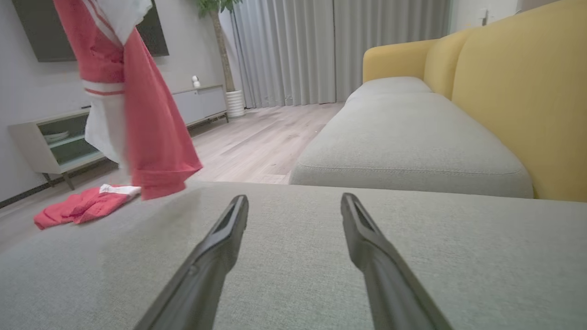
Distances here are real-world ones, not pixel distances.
The distance of point (216,26) from point (250,90) is about four feet.
Measured in 3D, the distance from point (480,30) to point (508,114) is two feet.
In this image, the depth of point (250,90) is roughly fourteen feet.
The depth of point (536,79) is two feet.
Measured in 3D, the distance from point (258,33) to point (536,79) is thirteen feet.
Of point (216,26) and point (42,158), the shallower in depth is point (42,158).
Point (258,33) is at a depth of twelve feet.
